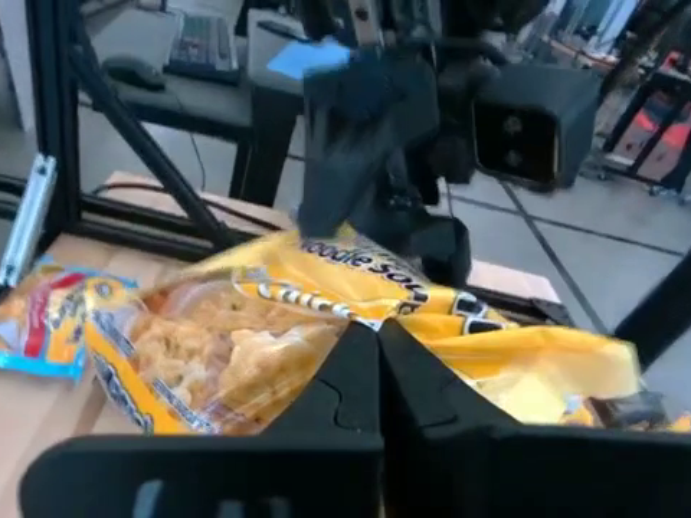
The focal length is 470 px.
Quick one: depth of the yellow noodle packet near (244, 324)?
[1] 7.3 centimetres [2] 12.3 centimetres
[2] 12.3 centimetres
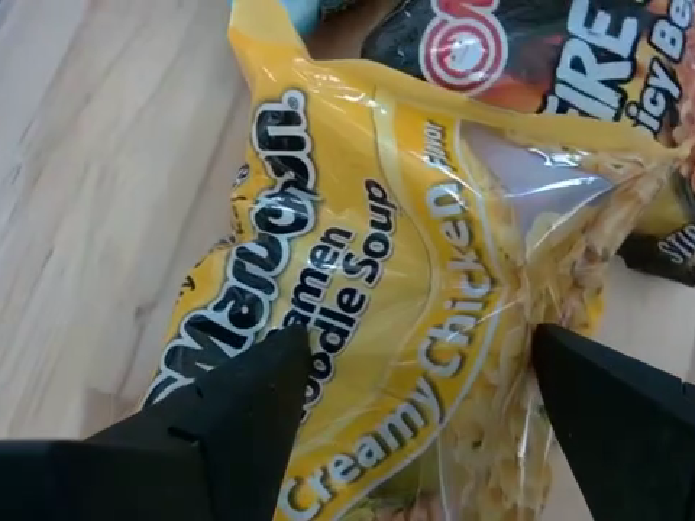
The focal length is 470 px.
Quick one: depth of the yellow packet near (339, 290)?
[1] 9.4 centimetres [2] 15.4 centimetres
[1] 9.4 centimetres
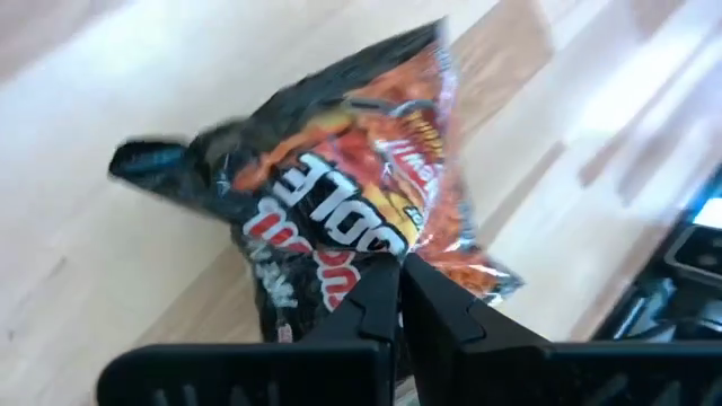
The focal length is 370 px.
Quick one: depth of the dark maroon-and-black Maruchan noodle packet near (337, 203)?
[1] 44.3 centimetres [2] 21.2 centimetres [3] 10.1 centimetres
[3] 10.1 centimetres
